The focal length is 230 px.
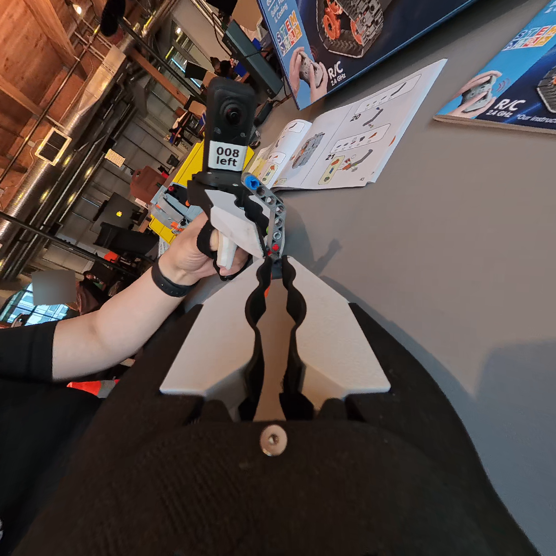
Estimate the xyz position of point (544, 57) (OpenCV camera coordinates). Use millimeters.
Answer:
(147, -122, 129)

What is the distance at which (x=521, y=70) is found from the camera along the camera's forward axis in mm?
135

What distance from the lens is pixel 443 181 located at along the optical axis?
144 mm

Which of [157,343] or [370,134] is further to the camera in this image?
[370,134]

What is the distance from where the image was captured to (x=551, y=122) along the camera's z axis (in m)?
0.113

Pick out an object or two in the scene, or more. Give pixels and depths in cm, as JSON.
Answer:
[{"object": "partly built grey model", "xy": [171, 207], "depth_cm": 36.8}, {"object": "open instruction booklet", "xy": [346, 144], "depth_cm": 25.0}, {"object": "table", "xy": [436, 285], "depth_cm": 11.9}, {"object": "beam", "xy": [278, 218], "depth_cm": 14.3}]

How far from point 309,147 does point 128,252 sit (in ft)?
7.517

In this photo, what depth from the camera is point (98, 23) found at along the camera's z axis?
492.5 centimetres

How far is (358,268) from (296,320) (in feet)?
0.249

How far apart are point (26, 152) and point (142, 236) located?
5.732 metres

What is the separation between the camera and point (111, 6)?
7.207 feet

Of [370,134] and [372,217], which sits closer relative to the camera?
[372,217]

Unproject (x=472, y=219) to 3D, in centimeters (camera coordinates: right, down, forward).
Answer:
(10.1, -3.1, 12.2)

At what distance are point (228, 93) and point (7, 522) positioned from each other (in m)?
0.436

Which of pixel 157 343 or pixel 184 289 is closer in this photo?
pixel 157 343

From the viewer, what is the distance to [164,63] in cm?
250.9

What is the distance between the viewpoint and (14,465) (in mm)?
236

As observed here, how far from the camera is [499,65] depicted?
0.481 feet
